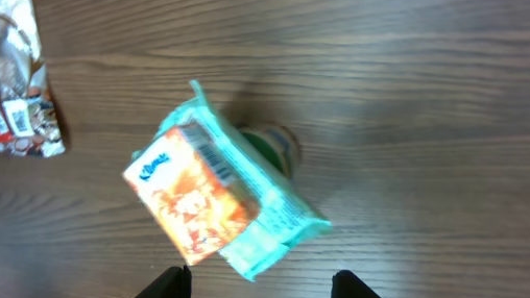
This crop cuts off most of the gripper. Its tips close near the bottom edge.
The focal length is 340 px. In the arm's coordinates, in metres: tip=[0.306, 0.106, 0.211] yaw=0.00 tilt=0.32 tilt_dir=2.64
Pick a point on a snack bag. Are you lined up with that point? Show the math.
Snack bag: at (279, 221)
Going straight down, the gripper lands at: (334, 137)
Offset right in the picture ≈ -0.024 m
Offset up in the picture ≈ -0.036 m
Picture right, in the arm's axes = (cos(yaw), sin(yaw)) = (cos(0.00), sin(0.00)) = (1.000, 0.000)
Picture up, in the arm's axes = (-sin(yaw), cos(yaw)) = (0.000, 1.000)
Move = offset right · picture right + offset up · picture up = -0.024 · (1.000, 0.000) + (-0.036) · (0.000, 1.000) = (-0.024, -0.036) m
Goal = tip + move = (0.306, 0.106) + (-0.024, -0.036) = (0.282, 0.070) m
Length of the move = √((-0.024)² + (-0.036)²) = 0.043 m
Lined up (within 0.02 m)? 0.043 ≥ 0.02, so no
